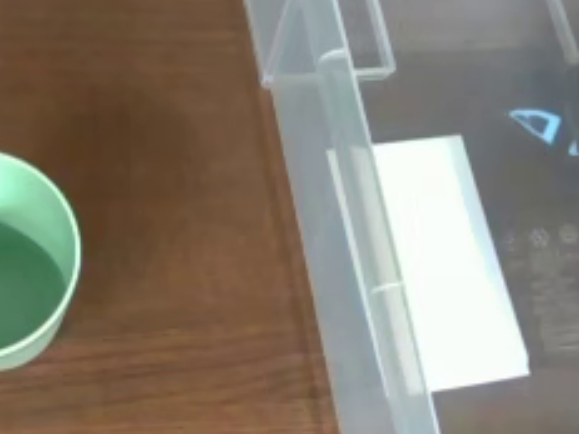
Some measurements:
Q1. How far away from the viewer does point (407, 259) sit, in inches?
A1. 15.9 inches.

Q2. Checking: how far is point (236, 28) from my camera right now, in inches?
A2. 17.1 inches.

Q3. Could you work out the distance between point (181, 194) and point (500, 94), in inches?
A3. 7.1 inches.

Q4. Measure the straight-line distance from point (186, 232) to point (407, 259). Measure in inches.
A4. 4.2 inches.

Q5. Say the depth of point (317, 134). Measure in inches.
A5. 13.2 inches.

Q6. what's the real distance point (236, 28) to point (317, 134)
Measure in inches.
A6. 4.9 inches.

